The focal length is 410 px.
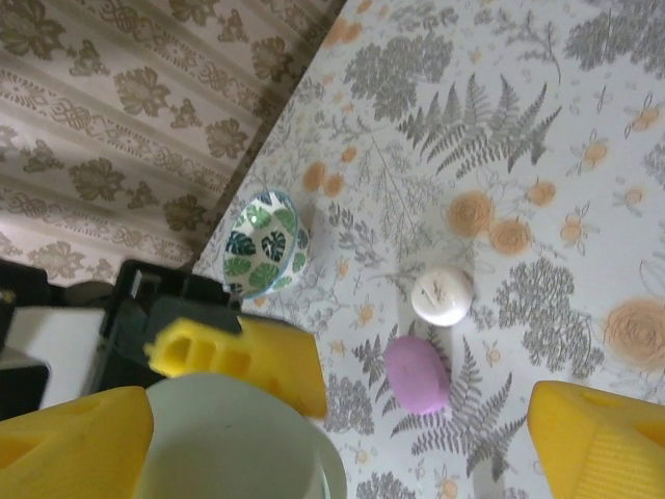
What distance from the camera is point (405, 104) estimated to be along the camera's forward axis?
0.43 metres

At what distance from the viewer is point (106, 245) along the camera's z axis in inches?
24.73

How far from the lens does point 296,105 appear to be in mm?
572

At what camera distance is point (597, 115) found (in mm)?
293

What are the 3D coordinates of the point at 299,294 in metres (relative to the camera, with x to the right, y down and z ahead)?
(-0.040, 0.051, 0.454)

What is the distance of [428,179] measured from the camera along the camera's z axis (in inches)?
14.96

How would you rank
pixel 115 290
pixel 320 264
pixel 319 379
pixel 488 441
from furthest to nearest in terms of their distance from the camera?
pixel 320 264
pixel 488 441
pixel 115 290
pixel 319 379

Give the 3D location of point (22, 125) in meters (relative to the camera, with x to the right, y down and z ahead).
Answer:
(-0.392, -0.155, 0.502)

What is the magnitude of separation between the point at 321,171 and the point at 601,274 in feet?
1.04

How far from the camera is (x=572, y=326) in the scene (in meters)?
0.27

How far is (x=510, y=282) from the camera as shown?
301 millimetres

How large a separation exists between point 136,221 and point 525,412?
1.944 feet

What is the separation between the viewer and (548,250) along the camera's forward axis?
290 mm

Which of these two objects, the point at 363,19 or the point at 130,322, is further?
the point at 363,19

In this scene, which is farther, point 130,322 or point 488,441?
point 488,441

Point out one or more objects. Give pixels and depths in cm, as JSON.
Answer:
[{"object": "purple oval case", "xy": [418, 375], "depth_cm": 30.2}, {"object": "leaf-patterned bowl", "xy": [265, 239], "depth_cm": 49.3}]

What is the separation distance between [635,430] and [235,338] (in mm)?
107
